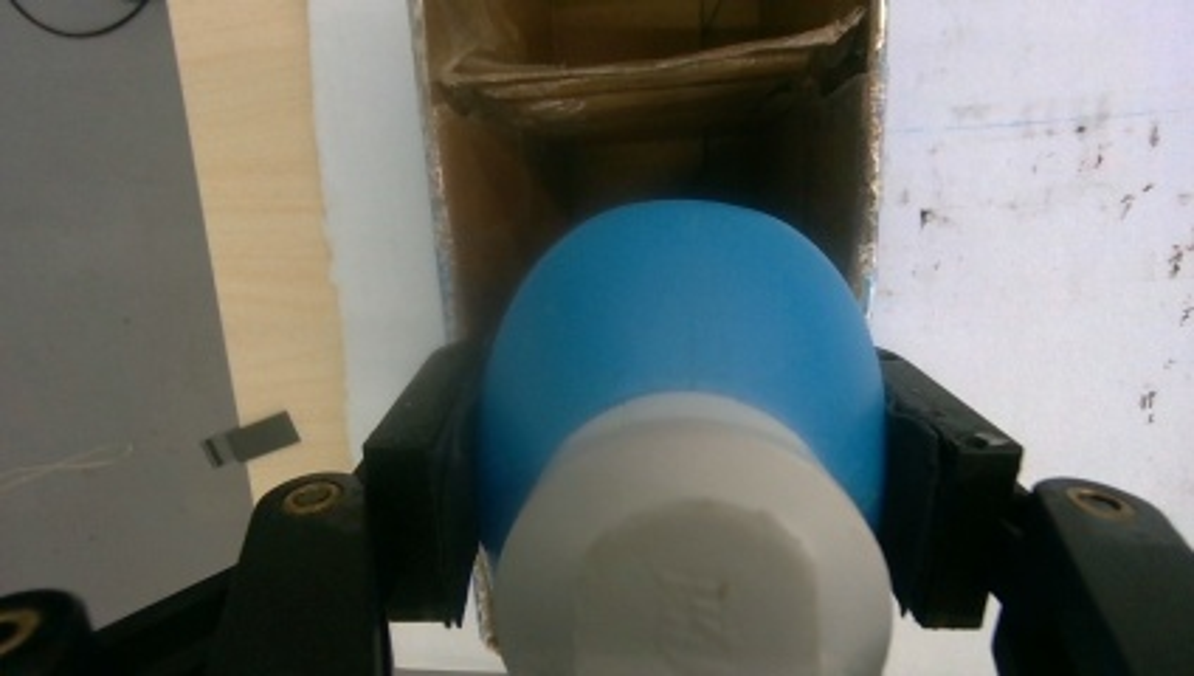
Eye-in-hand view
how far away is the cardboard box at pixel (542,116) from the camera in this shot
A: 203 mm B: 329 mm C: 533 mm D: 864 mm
A: 203 mm
